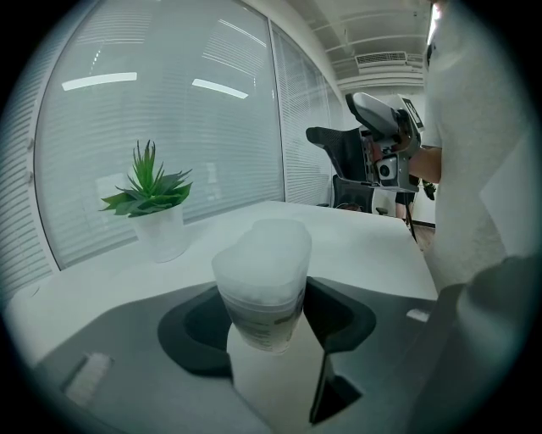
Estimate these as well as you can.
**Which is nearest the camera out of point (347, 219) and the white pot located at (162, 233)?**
The white pot located at (162, 233).

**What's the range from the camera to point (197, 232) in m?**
0.325 m.

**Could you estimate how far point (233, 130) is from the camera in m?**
0.477 m.

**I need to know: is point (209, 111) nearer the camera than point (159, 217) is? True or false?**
False.

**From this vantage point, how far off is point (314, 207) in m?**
0.509 m.

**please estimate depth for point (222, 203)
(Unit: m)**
0.507 m.

